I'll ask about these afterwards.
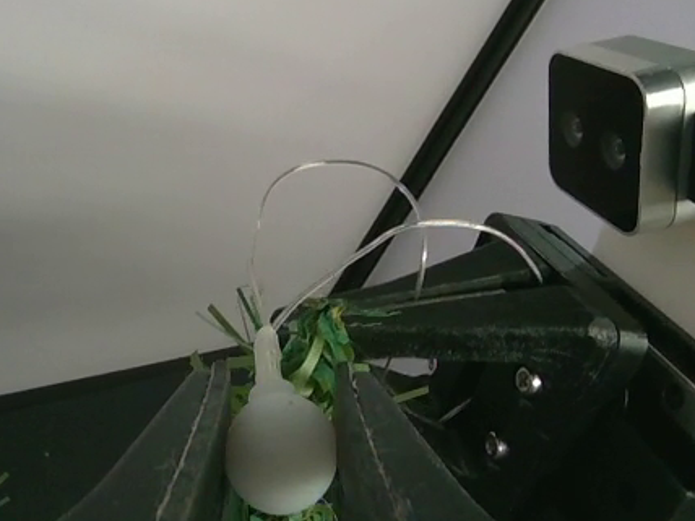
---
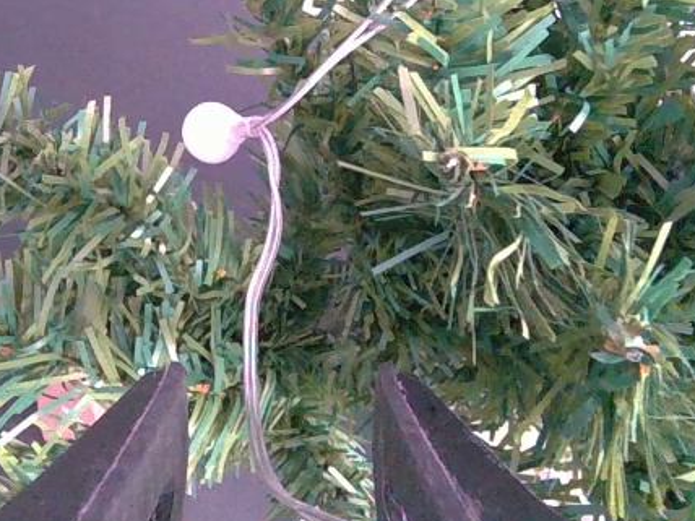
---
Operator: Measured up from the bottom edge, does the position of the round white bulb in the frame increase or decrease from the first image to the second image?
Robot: increase
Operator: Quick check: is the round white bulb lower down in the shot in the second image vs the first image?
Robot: no
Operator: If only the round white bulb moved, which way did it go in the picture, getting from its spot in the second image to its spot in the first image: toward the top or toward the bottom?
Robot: toward the bottom
